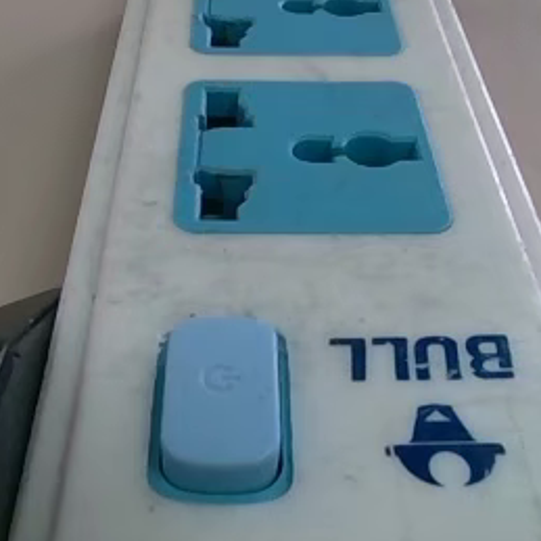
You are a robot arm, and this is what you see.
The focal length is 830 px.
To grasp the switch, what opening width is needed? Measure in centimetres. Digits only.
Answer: 1.1
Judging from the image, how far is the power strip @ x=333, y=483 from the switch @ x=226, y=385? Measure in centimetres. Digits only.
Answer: 1.2
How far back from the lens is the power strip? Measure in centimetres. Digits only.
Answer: 7.1
